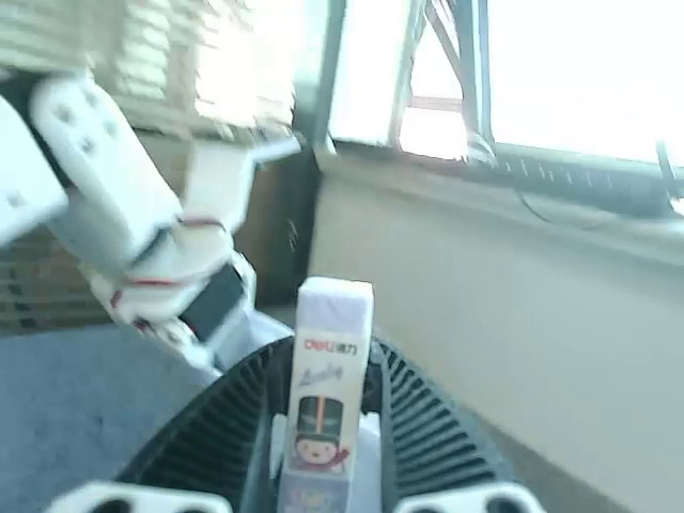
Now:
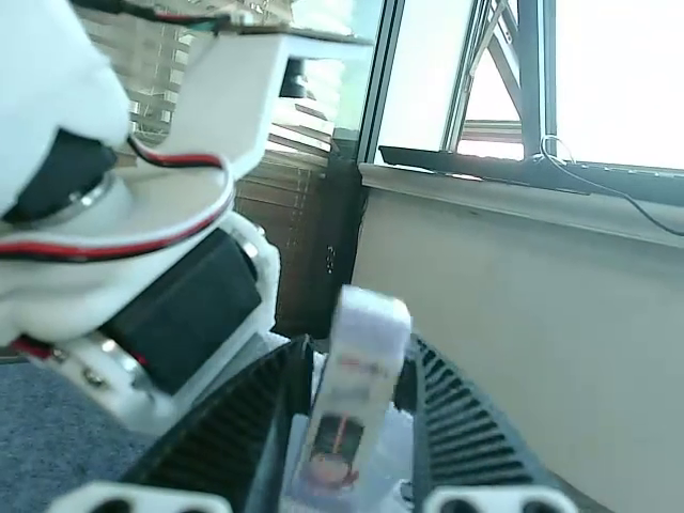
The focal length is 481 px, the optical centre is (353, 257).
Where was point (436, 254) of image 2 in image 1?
[382, 230]
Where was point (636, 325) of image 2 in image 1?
[529, 289]
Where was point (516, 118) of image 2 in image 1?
[460, 93]
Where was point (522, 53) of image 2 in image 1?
[462, 37]
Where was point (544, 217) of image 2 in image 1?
[463, 203]
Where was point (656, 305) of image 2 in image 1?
[543, 274]
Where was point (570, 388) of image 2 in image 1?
[483, 338]
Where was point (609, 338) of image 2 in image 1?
[510, 299]
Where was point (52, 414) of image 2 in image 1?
[64, 376]
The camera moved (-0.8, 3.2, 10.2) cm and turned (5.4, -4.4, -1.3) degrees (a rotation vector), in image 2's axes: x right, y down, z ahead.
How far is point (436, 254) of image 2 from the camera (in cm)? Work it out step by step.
Match in image 1: (382, 230)
Lens distortion: small
With the camera's turn undone = (382, 230) rotated by (-5.4, 4.4, 1.3) degrees = (419, 276)
Disparity in y = 276 − 254 = 22 px
Pixels from centre = 276 − 257 = 19 px
Depth = (focal length × move down − pixels from centre × move ahead) ÷ disparity = (481 × 3.2 − 19 × 10.2) ÷ 22 = (1539.2 − 193.8) ÷ 22 = 1345.4 ÷ 22 = 61.2 cm
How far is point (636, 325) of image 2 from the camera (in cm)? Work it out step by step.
Match in image 1: (529, 289)
Lens distortion: small
With the camera's turn undone = (529, 289) rotated by (-5.4, 4.4, 1.3) degrees = (573, 341)
Disparity in x = 573 − 636 = -63 px
Pixels from centre = 573 − 353 = 220 px
Depth = (focal length × move right − pixels from centre × move ahead) ÷ disparity = (481 × (-0.8) − 220 × 10.2) ÷ (-63) = (-384.8 − 2244) ÷ (-63) = -2628.8 ÷ (-63) = 41.7 cm
